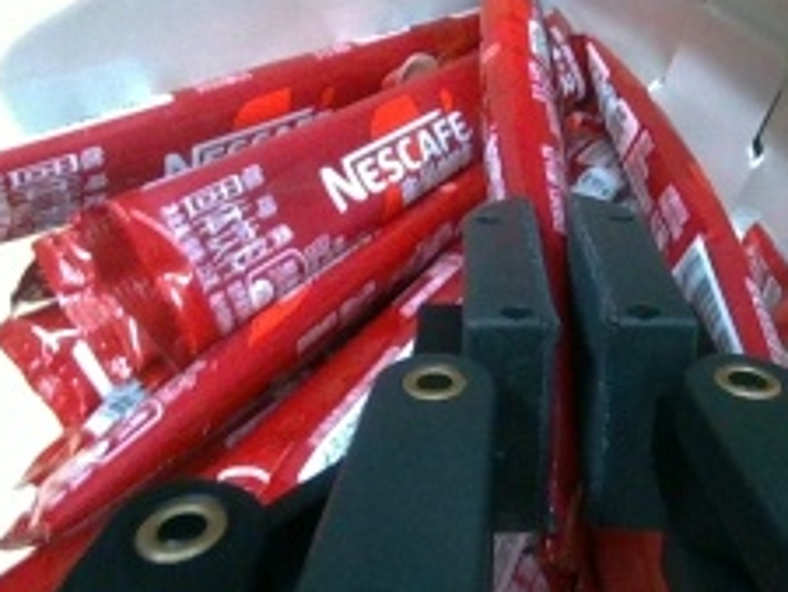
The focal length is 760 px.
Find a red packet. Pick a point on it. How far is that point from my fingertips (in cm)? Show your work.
Where the fingertips would meet: at (531, 275), depth: about 11.2 cm
Red packet: at (211, 390), depth: about 11.7 cm
Ahead = object depth - fingertip depth = 11.7 - 11.2 = 0.5 cm
Right of the fingertips: about -4.9 cm
Down from the fingertips: about 1.8 cm
Distance = sqrt(ahead^2 + right^2 + down^2) = sqrt(0.5^2 + (-4.9)^2 + 1.8^2) = 5.2 cm
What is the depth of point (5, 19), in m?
0.270
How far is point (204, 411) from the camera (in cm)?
11.7
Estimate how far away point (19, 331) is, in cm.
13.7
